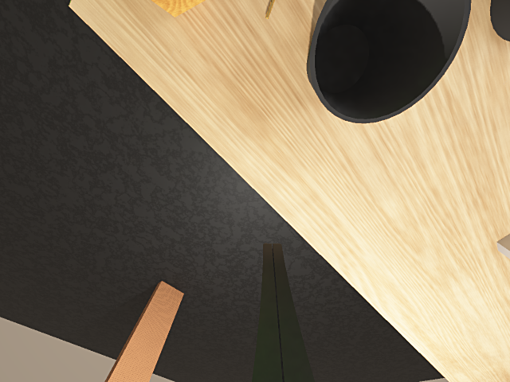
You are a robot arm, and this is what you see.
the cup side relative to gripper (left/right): right
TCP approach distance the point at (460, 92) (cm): 11.6
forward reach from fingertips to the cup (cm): 9.6
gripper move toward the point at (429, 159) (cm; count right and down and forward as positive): +19.7, -3.0, +11.6
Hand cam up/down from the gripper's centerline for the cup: up
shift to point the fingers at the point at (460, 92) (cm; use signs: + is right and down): +19.6, -10.2
